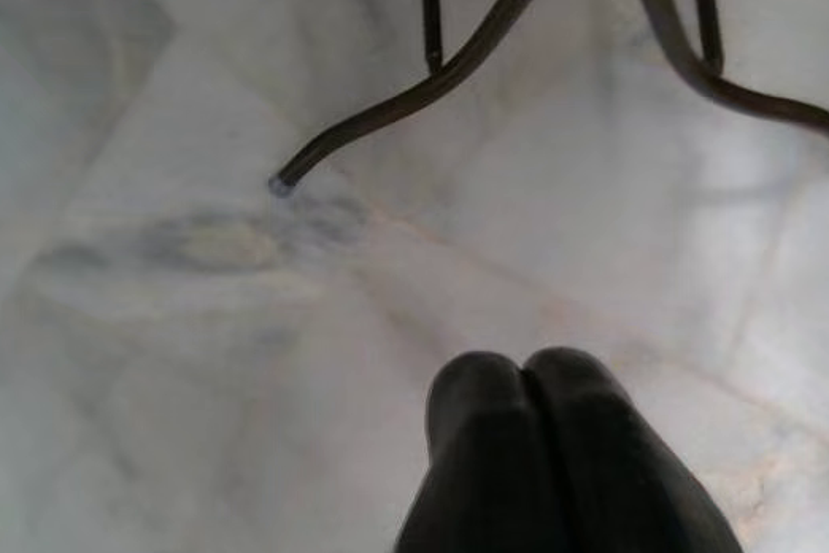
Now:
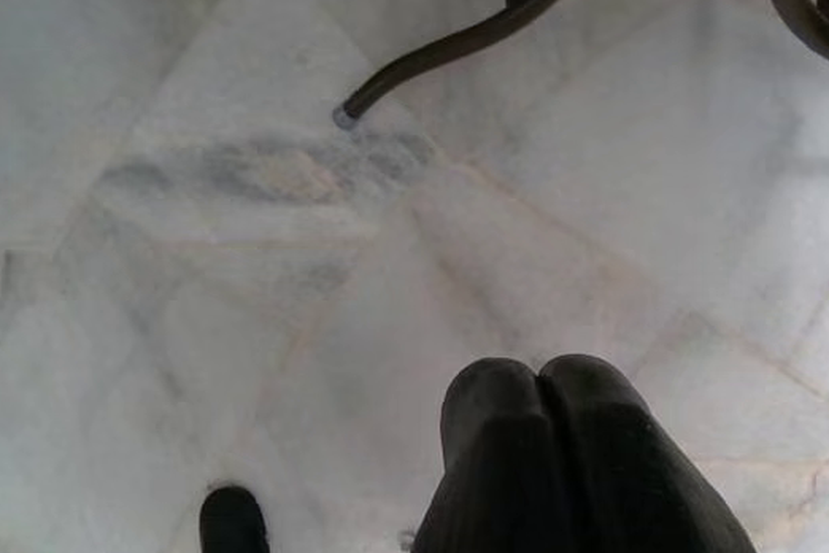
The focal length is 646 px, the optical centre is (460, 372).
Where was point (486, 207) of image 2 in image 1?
[427, 259]
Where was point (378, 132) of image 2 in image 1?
[314, 198]
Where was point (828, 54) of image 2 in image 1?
[717, 100]
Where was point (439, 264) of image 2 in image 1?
[386, 318]
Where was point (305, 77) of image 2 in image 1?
[237, 151]
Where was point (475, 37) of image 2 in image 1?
[403, 103]
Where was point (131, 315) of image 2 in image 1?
[74, 399]
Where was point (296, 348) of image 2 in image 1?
[251, 414]
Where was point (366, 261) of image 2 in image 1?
[314, 321]
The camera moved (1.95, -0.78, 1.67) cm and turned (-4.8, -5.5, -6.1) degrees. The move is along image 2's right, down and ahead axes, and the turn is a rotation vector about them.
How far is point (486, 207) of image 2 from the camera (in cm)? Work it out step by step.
In image 1: (427, 259)
Lens distortion: small
Corrected for the turn = (427, 259) rotated by (4.8, 5.5, 6.1) degrees = (504, 203)
Parallax in x = 504 - 486 = 18 px
Pixels from centre = 504 - 460 = 44 px
Depth = (focal length × move right - pixels from centre × move ahead) / parallax = (646 × 1.95 - 44 × 1.67) / 18 = (1259.7 - 73.48) / 18 = 1186.22 / 18 = 65.9 cm
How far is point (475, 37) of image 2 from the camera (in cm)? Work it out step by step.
In image 1: (403, 103)
Lens distortion: small
Corrected for the turn = (403, 103) rotated by (4.8, 5.5, 6.1) degrees = (497, 36)
Parallax in x = 497 - 475 = 22 px
Pixels from centre = 497 - 460 = 37 px
Depth = (focal length × move right - pixels from centre × move ahead) / parallax = (646 × 1.95 - 37 × 1.67) / 22 = (1259.7 - 61.79) / 22 = 1197.91 / 22 = 54.5 cm
